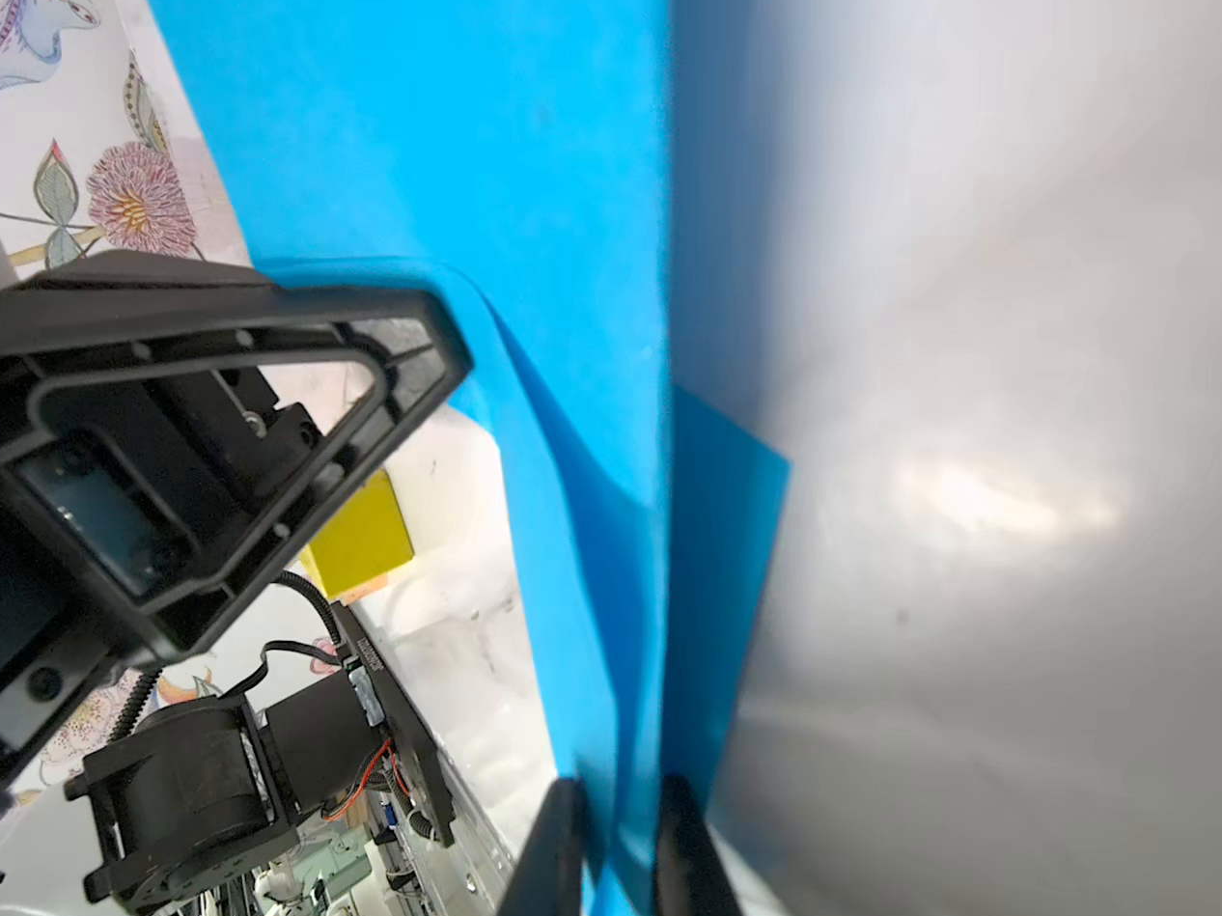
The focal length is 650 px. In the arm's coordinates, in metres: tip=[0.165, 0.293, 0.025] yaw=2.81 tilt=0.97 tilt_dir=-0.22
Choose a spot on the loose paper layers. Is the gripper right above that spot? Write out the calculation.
Loose paper layers: pixel (458, 148)
Where the gripper would land: (604, 814)
Offset right in the picture ≈ -0.023 m
Offset up in the picture ≈ 0.082 m
Picture right, in the arm's axes = (cos(yaw), sin(yaw)) = (cos(2.81), sin(2.81)) = (-0.946, 0.326)
Picture up, in the arm's axes = (-sin(yaw), cos(yaw)) = (-0.326, -0.946)
Move = offset right · picture right + offset up · picture up = -0.023 · (-0.946, 0.326) + 0.082 · (-0.326, -0.946) = (-0.005, -0.085) m
Target = tip + move = (0.165, 0.293) + (-0.005, -0.085) = (0.160, 0.208) m
Distance to move = √((-0.005)² + (-0.085)²) = 0.085 m
Lined up (within 0.02 m)? 0.085 ≥ 0.02, so no
